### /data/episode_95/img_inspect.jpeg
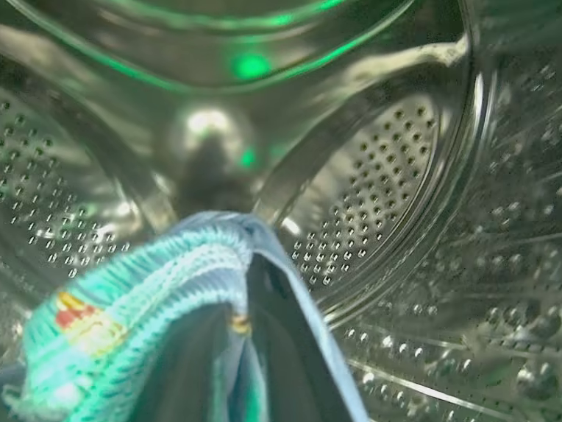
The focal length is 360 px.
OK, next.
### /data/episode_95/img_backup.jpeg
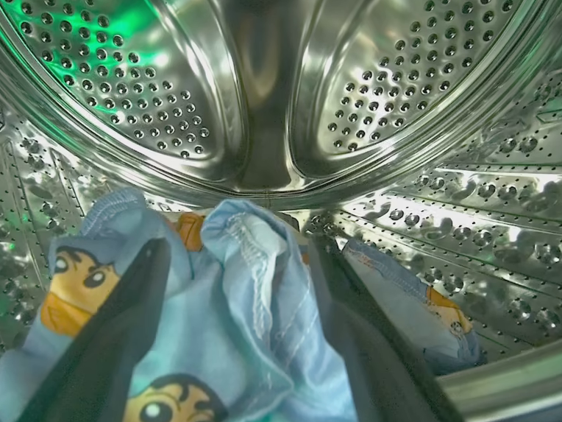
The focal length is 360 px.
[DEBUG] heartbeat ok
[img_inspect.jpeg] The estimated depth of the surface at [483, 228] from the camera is 344 millimetres.
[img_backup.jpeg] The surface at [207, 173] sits 390 millimetres from the camera.
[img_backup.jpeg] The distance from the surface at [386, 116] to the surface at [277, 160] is 118 millimetres.
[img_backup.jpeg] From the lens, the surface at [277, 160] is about 384 millimetres away.
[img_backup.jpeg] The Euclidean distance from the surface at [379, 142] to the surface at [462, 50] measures 111 millimetres.
